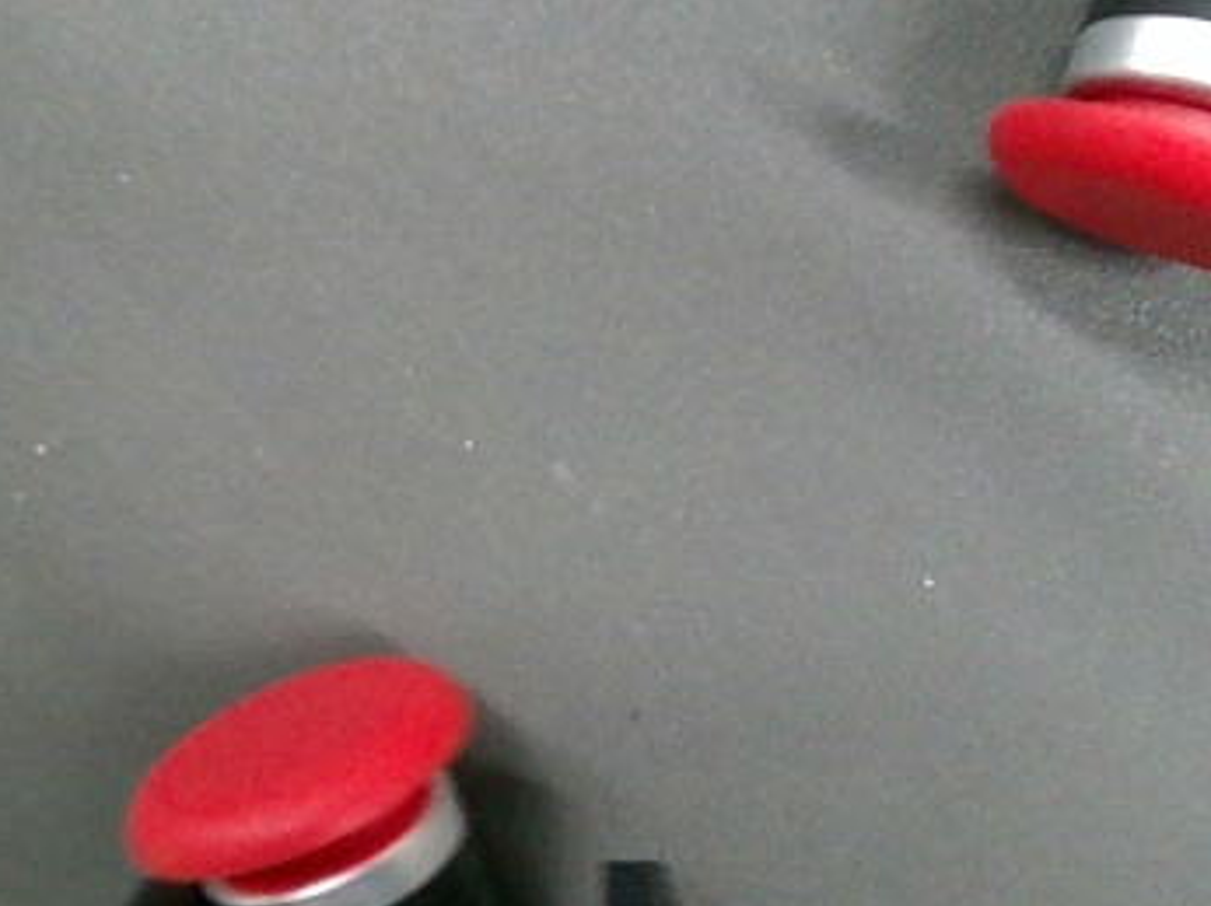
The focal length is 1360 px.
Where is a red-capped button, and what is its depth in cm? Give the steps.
Pixel: (313, 802)
Edge pixels: (126, 843), (470, 714)
Size in the image = √((470 - 126)² + (843 - 714)²) = 367 px
True size ≈ 3.9 cm
Depth = focal length · true size / size in the image = 1360 · 3.9 / 367 = 14.5 cm
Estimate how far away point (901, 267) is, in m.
0.15
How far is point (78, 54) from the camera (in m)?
0.15
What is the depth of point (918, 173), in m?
0.15
